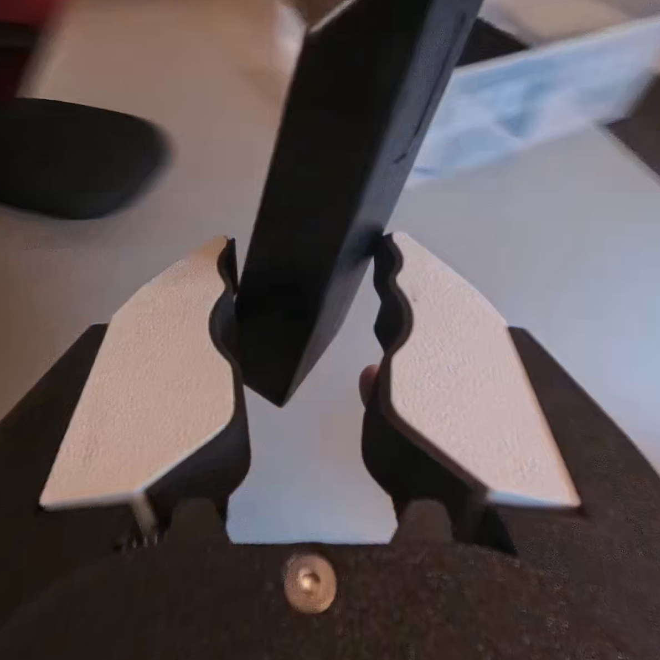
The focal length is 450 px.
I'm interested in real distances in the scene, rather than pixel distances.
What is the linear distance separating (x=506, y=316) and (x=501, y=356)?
0.225 metres

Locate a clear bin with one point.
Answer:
(550, 89)

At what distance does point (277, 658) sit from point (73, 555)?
0.029 metres

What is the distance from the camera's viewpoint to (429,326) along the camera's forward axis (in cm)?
9.4

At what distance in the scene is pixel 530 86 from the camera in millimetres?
323

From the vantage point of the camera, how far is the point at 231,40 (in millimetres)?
497

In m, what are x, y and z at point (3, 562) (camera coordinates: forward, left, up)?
(0.058, 0.040, -0.028)

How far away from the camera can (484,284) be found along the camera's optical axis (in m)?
0.311

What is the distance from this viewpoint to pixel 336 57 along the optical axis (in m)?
0.073

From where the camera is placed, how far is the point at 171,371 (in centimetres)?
8.2

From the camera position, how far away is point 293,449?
245mm

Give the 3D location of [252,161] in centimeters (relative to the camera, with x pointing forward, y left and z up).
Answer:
(37.4, 6.9, 15.3)

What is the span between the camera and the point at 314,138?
0.083 meters
